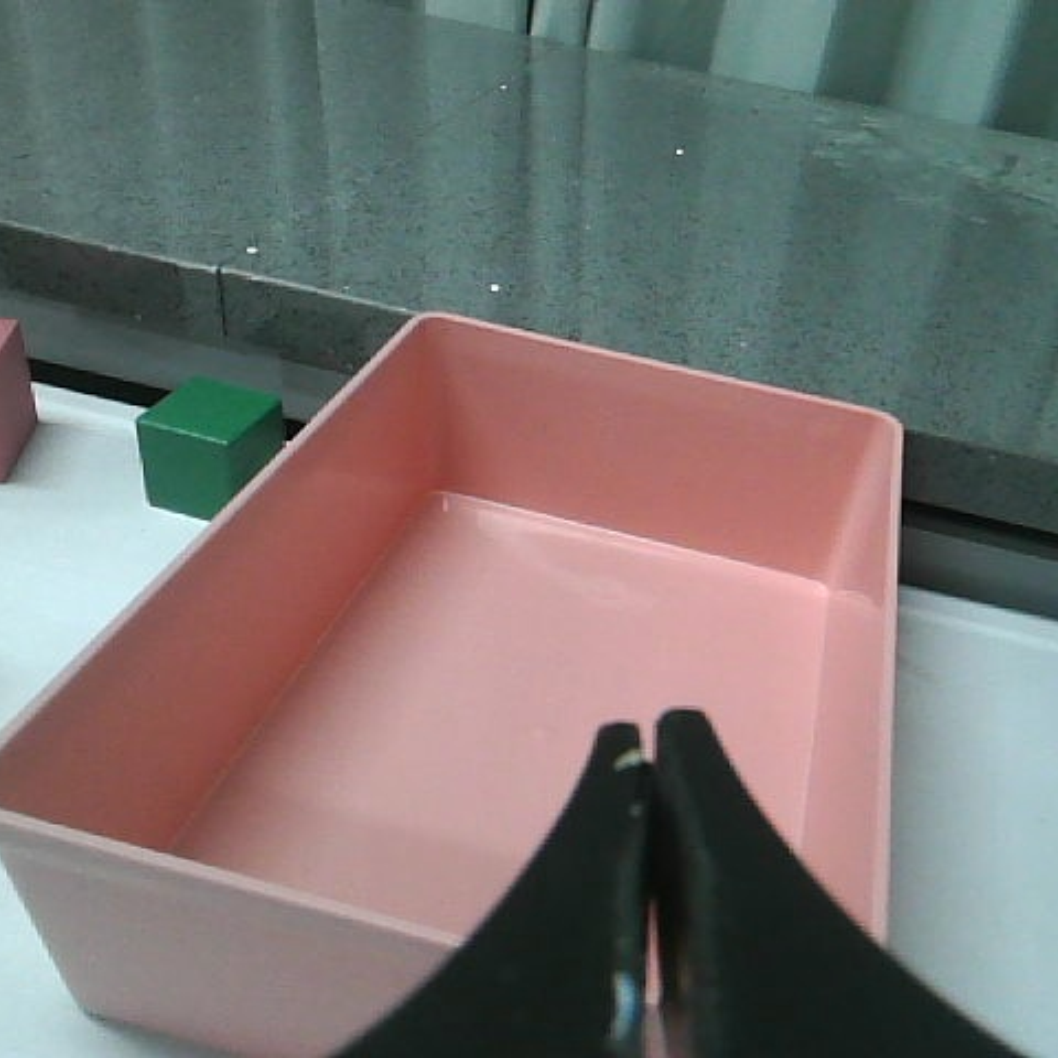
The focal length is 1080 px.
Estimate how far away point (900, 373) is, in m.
0.562
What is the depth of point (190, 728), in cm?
37.6
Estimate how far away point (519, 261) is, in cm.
62.0
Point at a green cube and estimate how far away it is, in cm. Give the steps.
Pixel: (208, 435)
Edge pixels: (148, 495), (253, 390)
Apparent span = sqrt((253 - 148)**2 + (495 - 390)**2) = 148 px
True span ~ 7.1 cm
Depth = focal length * true span / apparent span = 1080 * 7.1 / 148 = 51.8 cm
